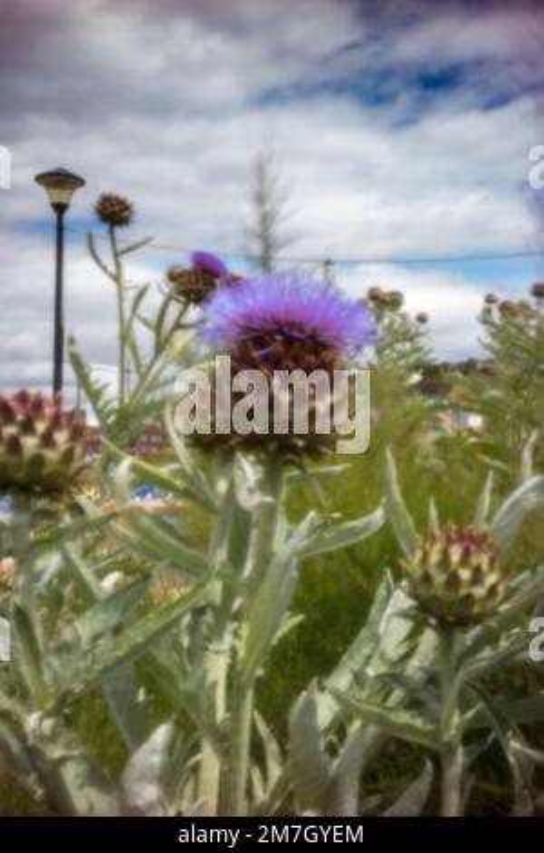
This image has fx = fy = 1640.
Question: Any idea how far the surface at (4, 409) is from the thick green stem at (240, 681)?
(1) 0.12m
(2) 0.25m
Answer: 2

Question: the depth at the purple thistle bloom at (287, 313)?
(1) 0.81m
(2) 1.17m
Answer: 2

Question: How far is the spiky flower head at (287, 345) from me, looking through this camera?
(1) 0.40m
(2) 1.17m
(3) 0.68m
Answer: 2

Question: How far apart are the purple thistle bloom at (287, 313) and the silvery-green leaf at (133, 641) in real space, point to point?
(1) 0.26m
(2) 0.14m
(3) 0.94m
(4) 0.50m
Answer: 1

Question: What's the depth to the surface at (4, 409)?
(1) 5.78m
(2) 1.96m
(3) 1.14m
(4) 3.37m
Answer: 3

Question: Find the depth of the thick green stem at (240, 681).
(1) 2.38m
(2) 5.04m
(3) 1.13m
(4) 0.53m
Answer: 3

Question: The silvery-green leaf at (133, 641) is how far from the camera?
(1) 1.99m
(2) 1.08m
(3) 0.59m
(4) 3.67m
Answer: 2

